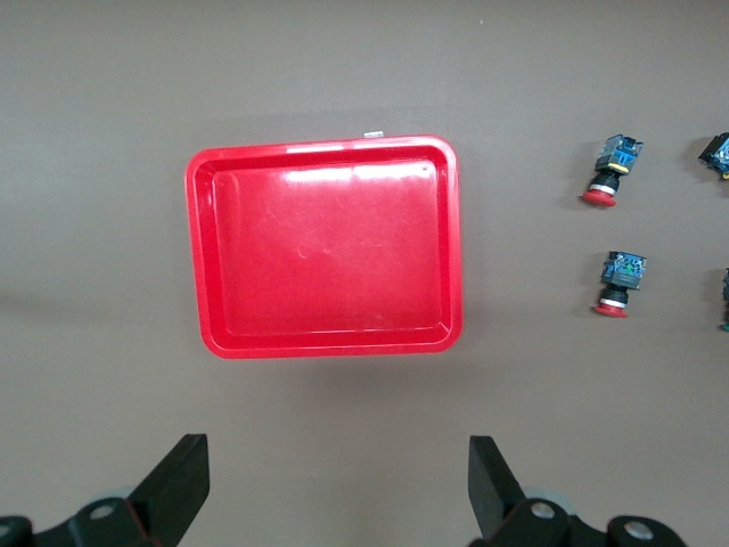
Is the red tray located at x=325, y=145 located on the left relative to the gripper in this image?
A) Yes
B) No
A
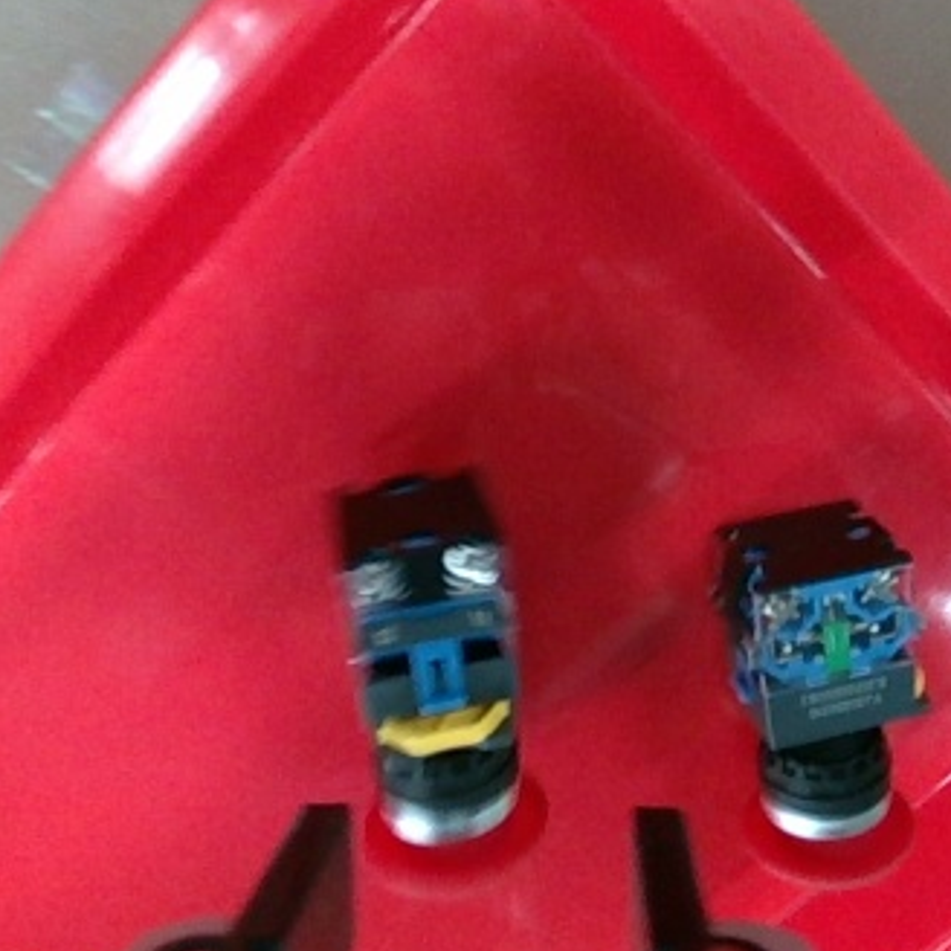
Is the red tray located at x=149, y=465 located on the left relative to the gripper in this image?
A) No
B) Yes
B
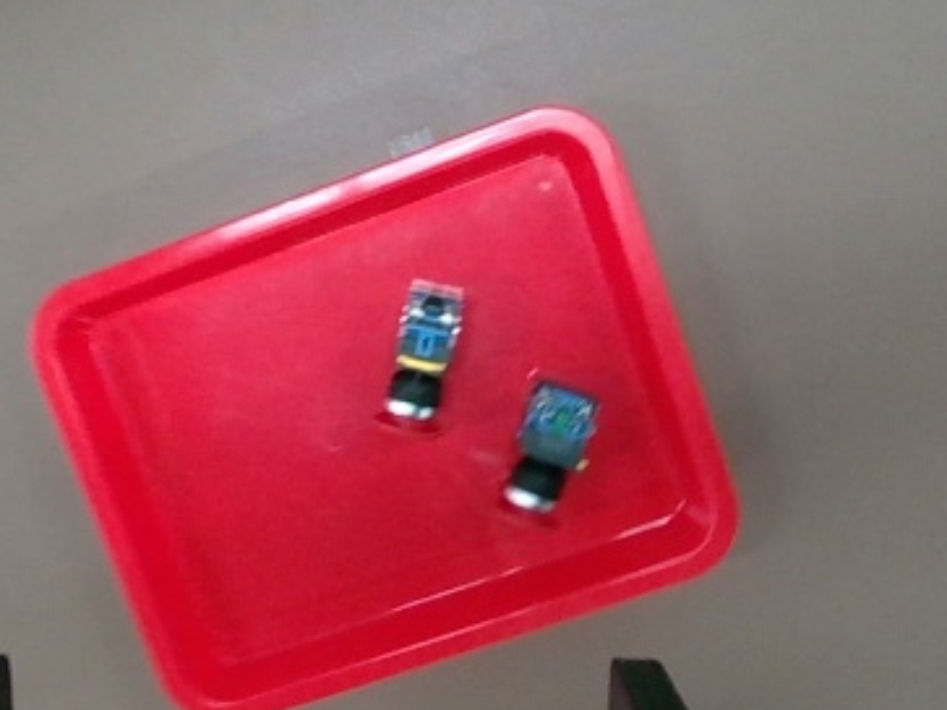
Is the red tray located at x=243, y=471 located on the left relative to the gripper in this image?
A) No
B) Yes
B
